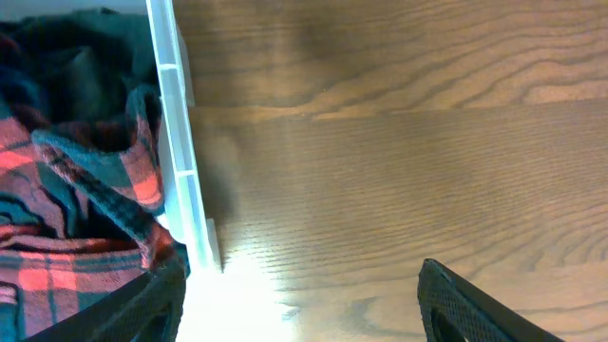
I want to know how far the point at (x=476, y=279) is from the camera. I'd say 32.3 centimetres.
I want to know how far the point at (x=112, y=76) is from the camera. I'd say 20.1 centimetres.
I want to know how far the point at (x=591, y=256) is from the camera. I'd say 34.0 centimetres.
I want to know how far the point at (x=446, y=237) is from the camera. I'd say 31.5 centimetres.
I want to know how far the point at (x=202, y=161) is from the camera. I'd say 28.0 centimetres.
I want to know how far the point at (x=349, y=169) is from the camera. I'd say 29.8 centimetres.
In this image, is the point at (x=237, y=224) over 50 centimetres away from the camera? Yes or no? No
Quick check: how far is the point at (x=446, y=237) from the point at (x=237, y=224)? Roughly 21.1 centimetres.
